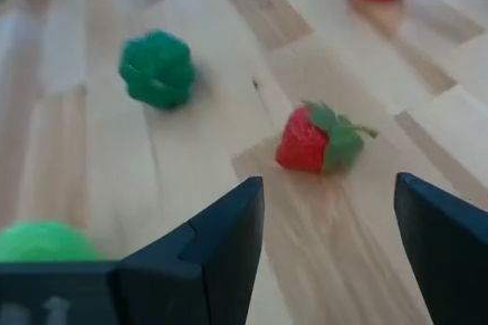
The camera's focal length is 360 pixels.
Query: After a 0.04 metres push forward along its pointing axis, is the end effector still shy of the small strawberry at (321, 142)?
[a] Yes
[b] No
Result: [a]
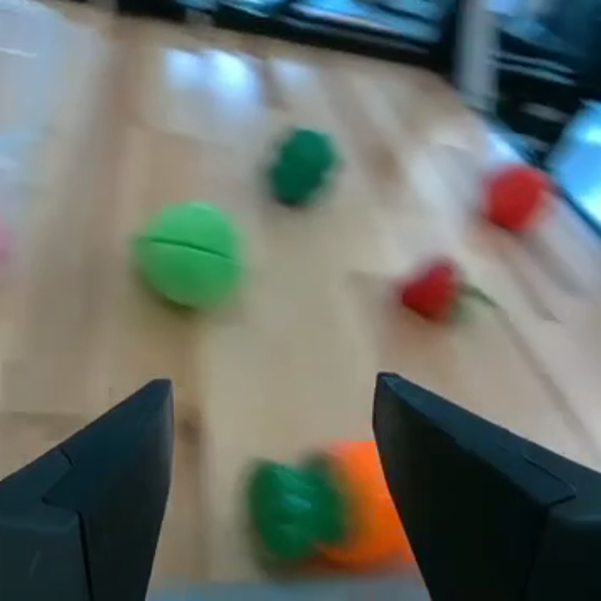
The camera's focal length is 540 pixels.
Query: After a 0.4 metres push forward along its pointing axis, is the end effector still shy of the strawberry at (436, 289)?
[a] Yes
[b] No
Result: [b]
